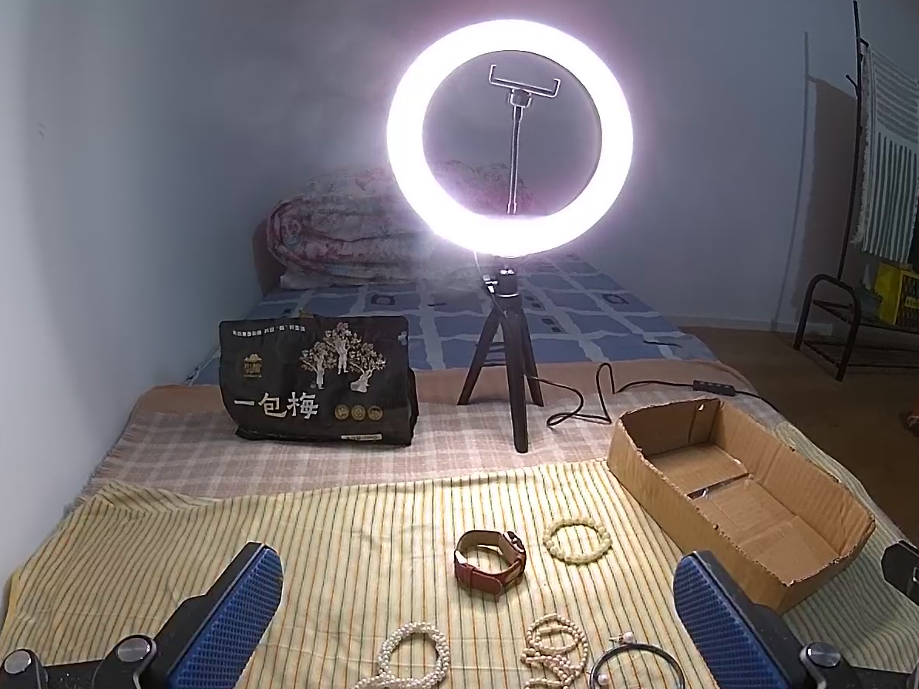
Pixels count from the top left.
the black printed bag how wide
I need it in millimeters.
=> 141
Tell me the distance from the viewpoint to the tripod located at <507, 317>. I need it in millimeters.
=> 524
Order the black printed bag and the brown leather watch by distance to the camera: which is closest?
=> brown leather watch
